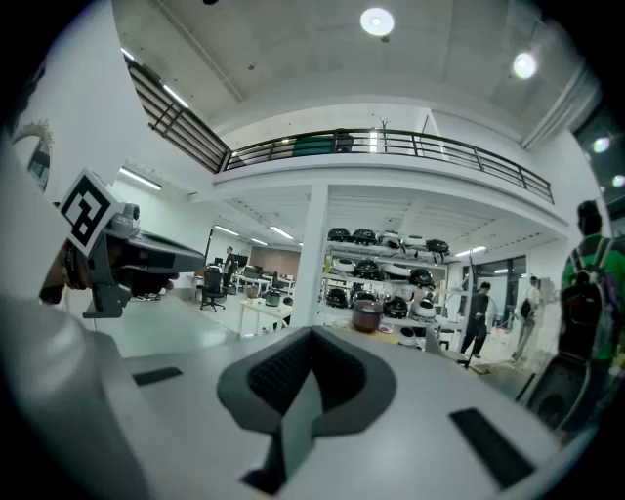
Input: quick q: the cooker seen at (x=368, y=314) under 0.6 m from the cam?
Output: no
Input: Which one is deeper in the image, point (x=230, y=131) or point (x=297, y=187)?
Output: point (x=230, y=131)
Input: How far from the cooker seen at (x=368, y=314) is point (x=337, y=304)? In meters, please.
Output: 0.8 m
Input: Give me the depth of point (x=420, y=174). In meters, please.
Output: 1.6 m
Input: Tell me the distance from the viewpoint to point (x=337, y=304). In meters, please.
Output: 1.8 m
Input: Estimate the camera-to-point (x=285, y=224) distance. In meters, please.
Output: 4.6 m
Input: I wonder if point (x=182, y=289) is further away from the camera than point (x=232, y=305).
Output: no
